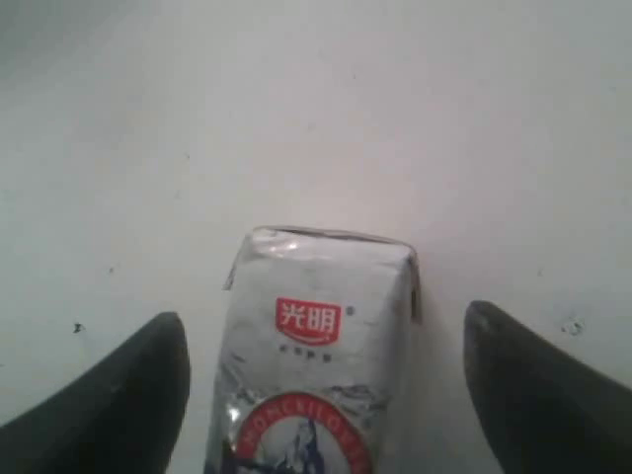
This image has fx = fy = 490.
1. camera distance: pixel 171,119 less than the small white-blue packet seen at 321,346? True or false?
false
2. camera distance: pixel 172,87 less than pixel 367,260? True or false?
false
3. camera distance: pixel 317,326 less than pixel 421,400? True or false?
true
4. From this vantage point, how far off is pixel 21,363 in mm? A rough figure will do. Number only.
180
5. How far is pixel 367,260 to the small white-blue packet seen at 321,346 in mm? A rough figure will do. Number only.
24
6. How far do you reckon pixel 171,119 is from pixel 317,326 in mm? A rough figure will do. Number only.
98
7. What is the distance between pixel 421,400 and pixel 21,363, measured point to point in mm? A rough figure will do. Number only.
144
